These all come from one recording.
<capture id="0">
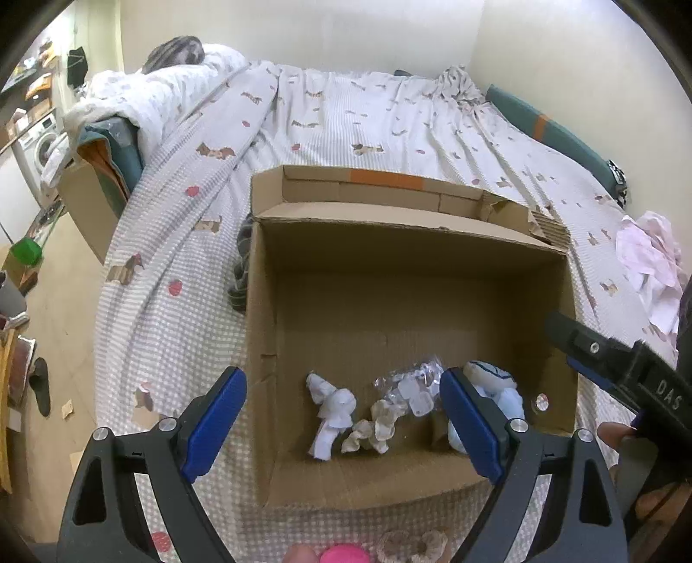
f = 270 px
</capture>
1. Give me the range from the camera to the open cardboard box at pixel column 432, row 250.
0.204 m
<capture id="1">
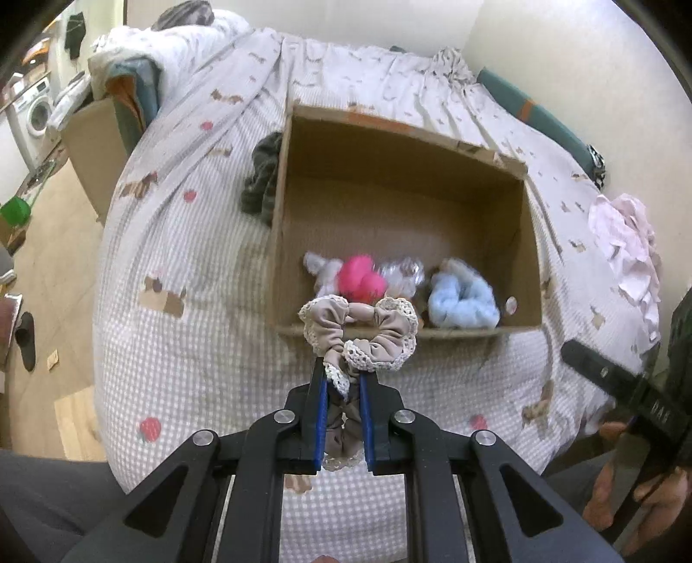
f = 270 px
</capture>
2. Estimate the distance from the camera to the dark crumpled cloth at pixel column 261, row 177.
0.297 m
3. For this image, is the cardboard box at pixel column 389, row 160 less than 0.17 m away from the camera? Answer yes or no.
no
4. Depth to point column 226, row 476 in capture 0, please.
0.177 m
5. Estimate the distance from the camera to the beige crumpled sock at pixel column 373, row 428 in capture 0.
0.202 m
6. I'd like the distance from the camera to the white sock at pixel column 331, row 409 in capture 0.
0.209 m
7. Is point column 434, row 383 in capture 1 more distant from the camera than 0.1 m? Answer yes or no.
yes
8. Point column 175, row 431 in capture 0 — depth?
0.063 m
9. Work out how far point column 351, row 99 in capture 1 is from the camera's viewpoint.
0.549 m
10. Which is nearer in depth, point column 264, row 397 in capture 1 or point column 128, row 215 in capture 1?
point column 264, row 397 in capture 1
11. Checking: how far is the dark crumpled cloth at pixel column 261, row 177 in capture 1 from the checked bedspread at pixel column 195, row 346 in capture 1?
0.212 m
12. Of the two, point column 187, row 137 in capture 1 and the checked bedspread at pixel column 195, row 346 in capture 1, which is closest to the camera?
the checked bedspread at pixel column 195, row 346 in capture 1
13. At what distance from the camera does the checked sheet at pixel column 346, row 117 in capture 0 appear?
0.627 m
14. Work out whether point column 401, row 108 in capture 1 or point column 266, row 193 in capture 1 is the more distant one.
point column 401, row 108 in capture 1
